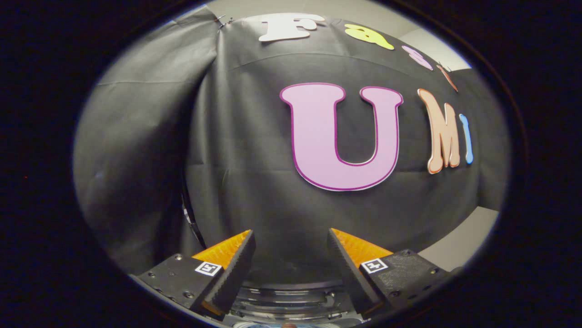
The estimated depth of the point at column 268, row 109 from the camera is 337 mm.
The camera's distance to the black cloth wall located at column 254, row 150 comes out to 353 mm.
The camera depth at the point at column 195, row 112 is 286 mm.
